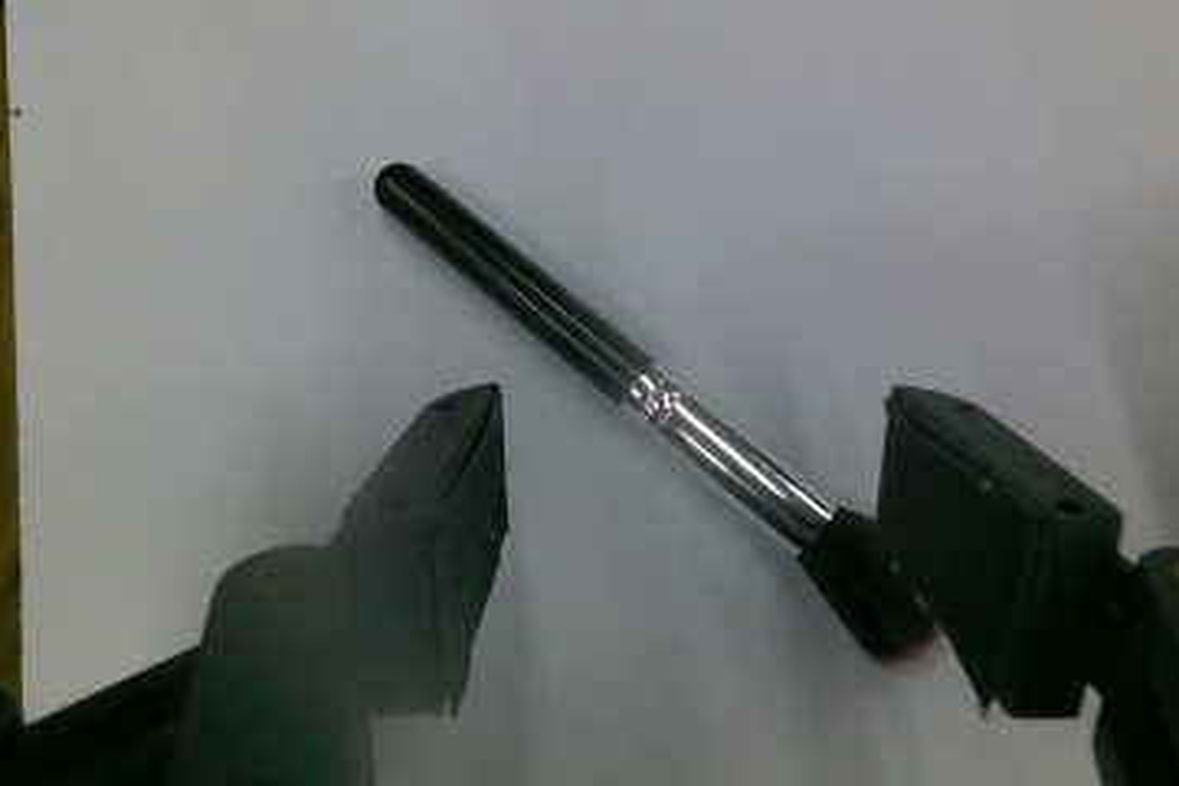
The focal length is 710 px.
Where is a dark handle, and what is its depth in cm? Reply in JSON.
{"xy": [479, 253], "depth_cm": 14.9}
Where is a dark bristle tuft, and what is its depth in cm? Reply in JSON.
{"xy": [846, 561], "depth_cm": 13.3}
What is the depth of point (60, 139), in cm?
17.3
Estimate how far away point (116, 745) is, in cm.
5.8
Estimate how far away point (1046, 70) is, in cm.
15.1
